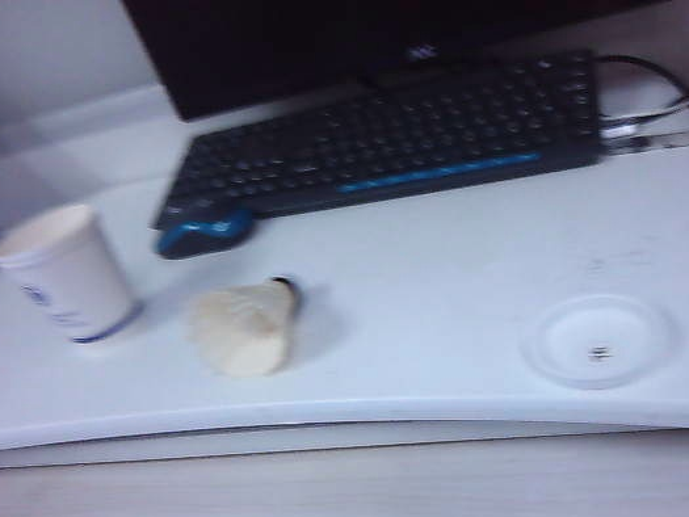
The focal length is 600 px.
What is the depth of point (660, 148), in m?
0.473
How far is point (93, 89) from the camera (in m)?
0.739
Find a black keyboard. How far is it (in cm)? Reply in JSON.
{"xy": [505, 118], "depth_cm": 52.3}
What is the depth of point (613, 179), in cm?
45.5
